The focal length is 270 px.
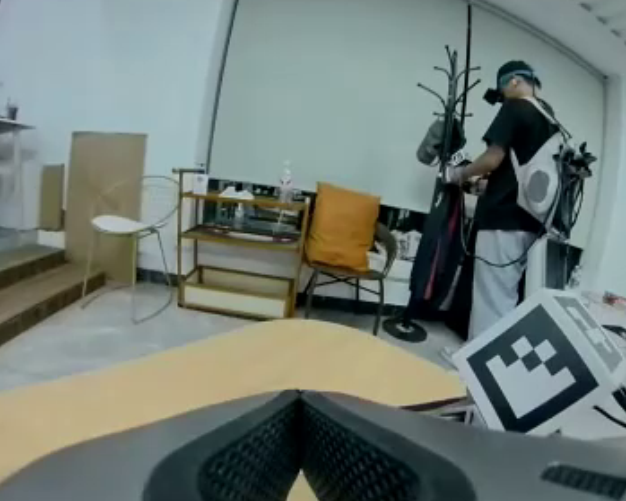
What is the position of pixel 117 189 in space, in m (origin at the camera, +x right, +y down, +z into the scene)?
(-1.256, -0.405, 1.489)

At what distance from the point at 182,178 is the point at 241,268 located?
27.19 inches

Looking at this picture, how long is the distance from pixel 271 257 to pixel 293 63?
1.31 m

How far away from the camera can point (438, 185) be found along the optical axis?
147.9 centimetres

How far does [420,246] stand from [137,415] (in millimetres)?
1570

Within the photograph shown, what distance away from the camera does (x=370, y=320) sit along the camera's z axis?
174.3 cm

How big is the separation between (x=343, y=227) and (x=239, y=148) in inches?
34.87

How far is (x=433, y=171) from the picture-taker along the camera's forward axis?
1.83 m

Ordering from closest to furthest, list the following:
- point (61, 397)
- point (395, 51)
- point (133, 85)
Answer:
1. point (61, 397)
2. point (133, 85)
3. point (395, 51)

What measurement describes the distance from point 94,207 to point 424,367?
200.4cm

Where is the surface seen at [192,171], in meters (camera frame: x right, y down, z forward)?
(-0.642, -0.429, 1.348)

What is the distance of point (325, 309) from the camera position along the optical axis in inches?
70.47

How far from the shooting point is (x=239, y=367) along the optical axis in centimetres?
39.5

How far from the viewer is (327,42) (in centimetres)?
159.8

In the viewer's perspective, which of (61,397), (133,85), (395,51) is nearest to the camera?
(61,397)

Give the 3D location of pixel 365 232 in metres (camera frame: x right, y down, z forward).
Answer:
(0.299, -0.104, 1.544)

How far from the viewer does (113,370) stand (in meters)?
0.31

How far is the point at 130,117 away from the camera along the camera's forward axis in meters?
1.43

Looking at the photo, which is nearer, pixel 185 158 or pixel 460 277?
pixel 185 158

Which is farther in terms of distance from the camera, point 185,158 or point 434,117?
point 434,117

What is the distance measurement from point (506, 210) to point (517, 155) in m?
0.22

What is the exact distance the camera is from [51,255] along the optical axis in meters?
1.29

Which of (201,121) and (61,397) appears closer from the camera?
(61,397)
